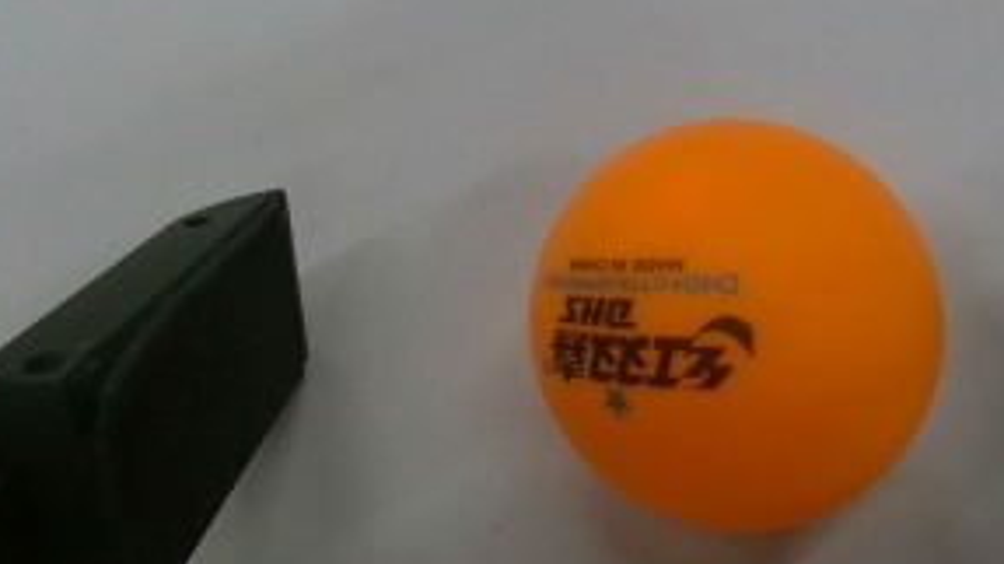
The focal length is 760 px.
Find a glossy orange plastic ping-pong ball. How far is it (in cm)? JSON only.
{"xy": [739, 324], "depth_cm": 5.9}
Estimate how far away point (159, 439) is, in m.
0.06
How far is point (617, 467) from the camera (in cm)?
6.8
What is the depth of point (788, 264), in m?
0.06
